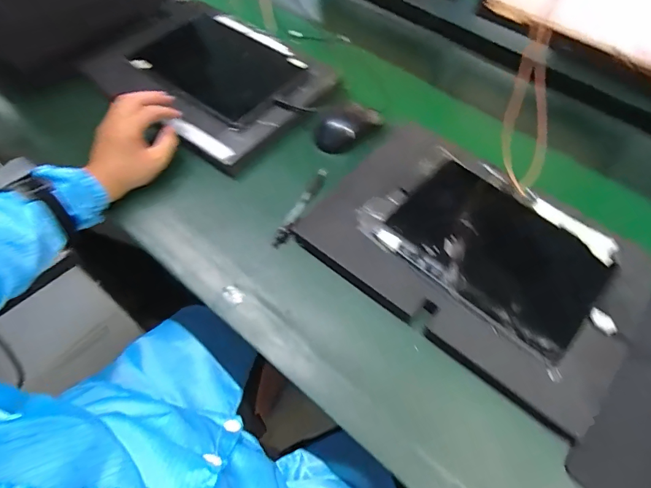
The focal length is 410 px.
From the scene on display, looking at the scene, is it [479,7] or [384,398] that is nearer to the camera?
[384,398]

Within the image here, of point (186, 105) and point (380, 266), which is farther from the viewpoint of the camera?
point (186, 105)

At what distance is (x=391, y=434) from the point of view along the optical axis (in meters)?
0.423

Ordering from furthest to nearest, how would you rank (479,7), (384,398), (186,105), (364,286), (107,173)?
(479,7)
(186,105)
(107,173)
(364,286)
(384,398)

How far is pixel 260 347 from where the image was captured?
18.18 inches

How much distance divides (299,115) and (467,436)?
18.83 inches

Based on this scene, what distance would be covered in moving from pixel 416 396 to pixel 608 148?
67.6 centimetres

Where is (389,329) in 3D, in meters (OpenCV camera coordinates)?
(0.075, 0.099, 0.466)

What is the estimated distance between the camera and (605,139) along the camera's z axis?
767 millimetres

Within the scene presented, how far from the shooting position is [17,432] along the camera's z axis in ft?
0.891

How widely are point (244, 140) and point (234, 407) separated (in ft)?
1.243

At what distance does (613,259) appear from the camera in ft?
1.537

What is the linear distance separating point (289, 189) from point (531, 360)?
363 mm

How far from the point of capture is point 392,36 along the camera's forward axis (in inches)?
35.04

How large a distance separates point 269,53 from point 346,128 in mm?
182

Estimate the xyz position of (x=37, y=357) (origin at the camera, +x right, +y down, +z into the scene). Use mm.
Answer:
(-537, 212, 815)

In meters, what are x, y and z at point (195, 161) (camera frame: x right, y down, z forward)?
(-0.178, -0.115, 0.583)

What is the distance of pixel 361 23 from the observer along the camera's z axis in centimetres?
90.2

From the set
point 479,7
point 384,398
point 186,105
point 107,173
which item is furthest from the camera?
point 479,7

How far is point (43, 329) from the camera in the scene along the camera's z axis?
2.670 ft

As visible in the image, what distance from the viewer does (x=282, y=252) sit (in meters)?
0.523

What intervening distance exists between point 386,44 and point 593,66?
1.393 feet
